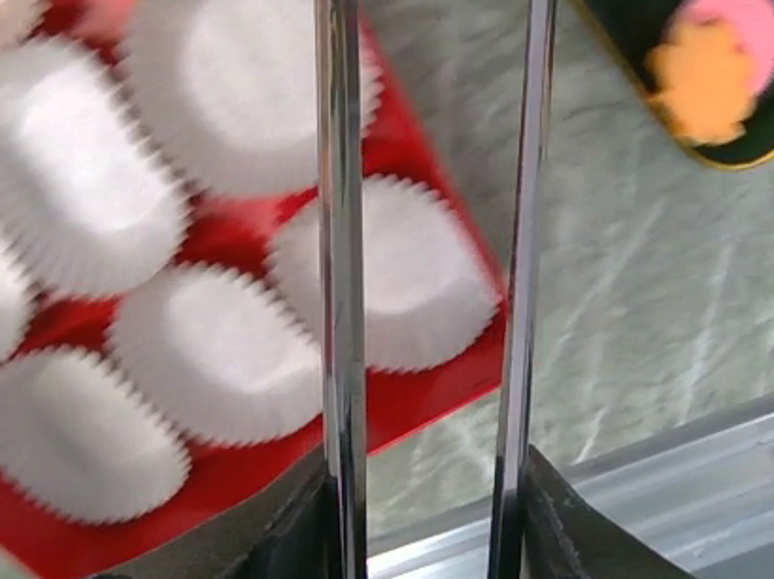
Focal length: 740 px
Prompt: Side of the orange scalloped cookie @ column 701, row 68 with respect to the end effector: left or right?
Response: Right

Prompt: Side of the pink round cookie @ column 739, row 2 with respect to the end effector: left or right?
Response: Right

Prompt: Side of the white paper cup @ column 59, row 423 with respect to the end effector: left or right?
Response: Left

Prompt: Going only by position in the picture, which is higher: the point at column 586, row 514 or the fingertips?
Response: The fingertips

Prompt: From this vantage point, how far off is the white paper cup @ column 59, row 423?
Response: About 11.6 inches

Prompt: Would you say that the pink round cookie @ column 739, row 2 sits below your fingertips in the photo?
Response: No

